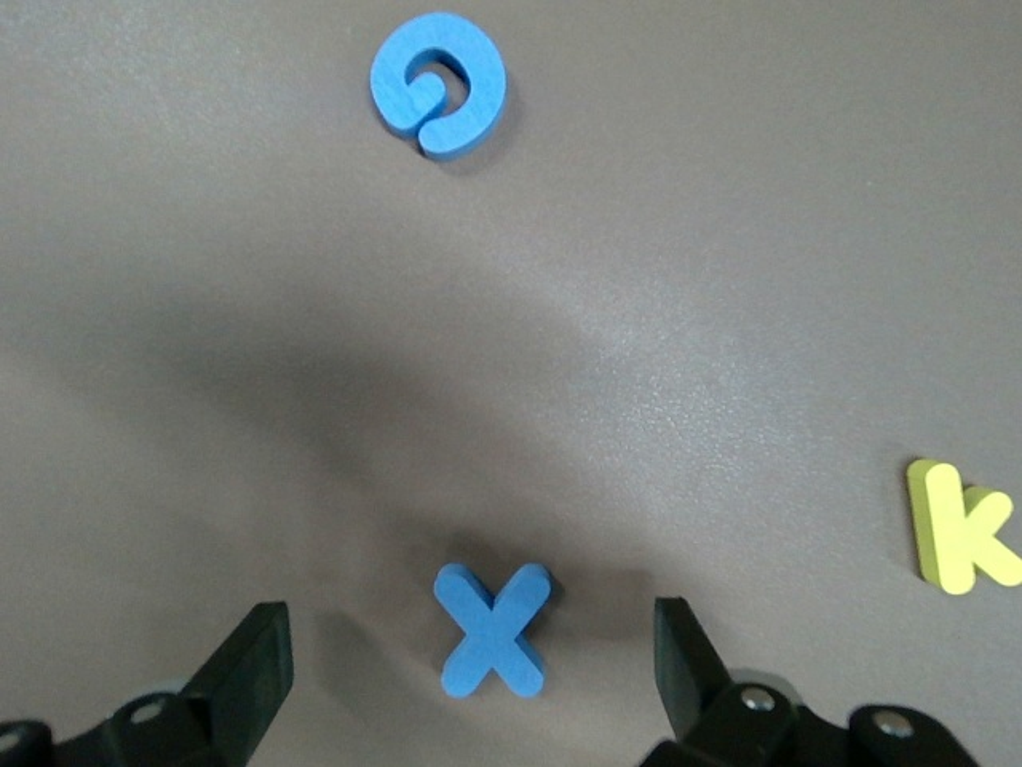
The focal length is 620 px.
The small blue letter @ (435, 39) width? Tell me briefly. 1.3 inches wide.
From this vantage point, how far off is the small blue letter @ (435, 39)? Tell me briefly. 5.8 inches from the camera.
